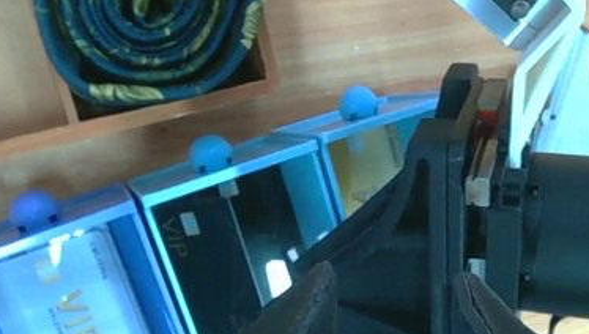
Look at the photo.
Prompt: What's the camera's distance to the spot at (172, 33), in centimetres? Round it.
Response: Looks like 30 centimetres.

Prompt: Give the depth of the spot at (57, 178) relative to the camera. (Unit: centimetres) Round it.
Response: 33 centimetres.

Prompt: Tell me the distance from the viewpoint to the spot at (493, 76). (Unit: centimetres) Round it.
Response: 40 centimetres, roughly.

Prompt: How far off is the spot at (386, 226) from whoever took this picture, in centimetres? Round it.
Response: The camera is 22 centimetres from the spot at (386, 226).

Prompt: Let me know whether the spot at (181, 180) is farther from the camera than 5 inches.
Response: Yep.

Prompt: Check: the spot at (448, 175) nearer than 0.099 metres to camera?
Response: Nope.

